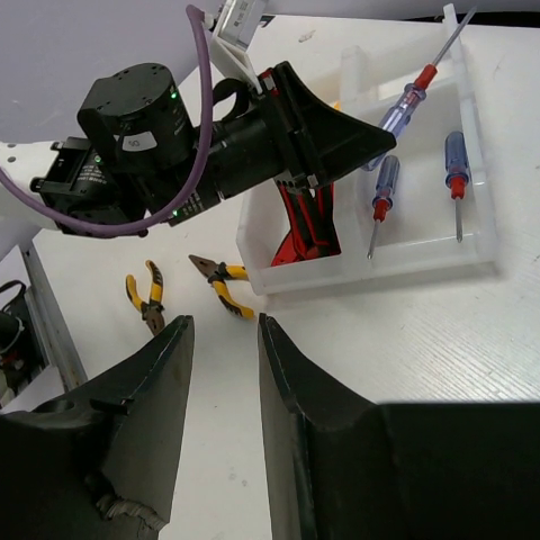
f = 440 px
Relative to my fingertips, how far to the side is the blue screwdriver seen at <397, 117> in centimetres? A rough figure will do. Digits only. Use signs: + is right. 14
